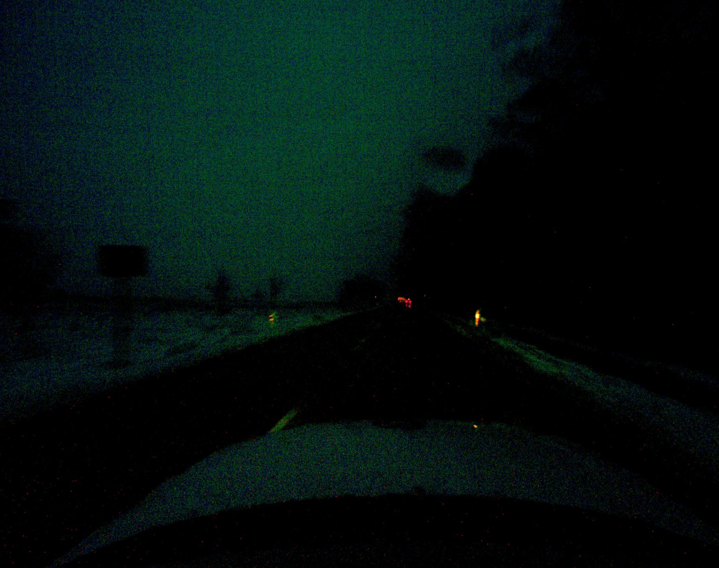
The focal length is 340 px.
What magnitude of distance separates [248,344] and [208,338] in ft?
12.7

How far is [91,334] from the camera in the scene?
42.8 feet

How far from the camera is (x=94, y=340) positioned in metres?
11.9

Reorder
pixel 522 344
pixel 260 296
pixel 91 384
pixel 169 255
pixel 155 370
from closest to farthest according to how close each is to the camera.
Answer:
pixel 91 384 < pixel 155 370 < pixel 169 255 < pixel 522 344 < pixel 260 296

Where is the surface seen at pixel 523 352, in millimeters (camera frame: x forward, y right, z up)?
(7638, 3989, -1644)

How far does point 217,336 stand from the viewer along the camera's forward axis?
14.6m

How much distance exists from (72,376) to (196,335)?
6338 millimetres

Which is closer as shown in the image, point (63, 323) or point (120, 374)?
point (120, 374)

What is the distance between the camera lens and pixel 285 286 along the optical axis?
50.4 feet

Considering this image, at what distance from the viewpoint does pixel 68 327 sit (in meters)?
14.5

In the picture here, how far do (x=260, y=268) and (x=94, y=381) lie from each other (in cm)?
890

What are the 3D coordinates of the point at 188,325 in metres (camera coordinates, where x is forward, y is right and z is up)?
(16.56, -7.75, -1.95)

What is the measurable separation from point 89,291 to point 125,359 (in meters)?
2.75

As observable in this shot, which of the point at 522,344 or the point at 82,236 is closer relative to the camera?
the point at 82,236

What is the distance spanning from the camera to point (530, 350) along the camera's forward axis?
8.36m

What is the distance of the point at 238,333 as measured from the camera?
16105 millimetres

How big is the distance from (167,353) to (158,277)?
4079mm

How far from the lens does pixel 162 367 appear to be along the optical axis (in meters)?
7.68

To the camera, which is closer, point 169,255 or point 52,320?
point 169,255

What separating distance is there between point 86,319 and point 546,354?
19.6 meters

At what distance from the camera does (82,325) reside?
15.3 meters

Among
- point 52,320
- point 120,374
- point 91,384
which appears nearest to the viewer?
point 91,384

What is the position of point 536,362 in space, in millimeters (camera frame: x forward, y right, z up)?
(6514, 3700, -1599)
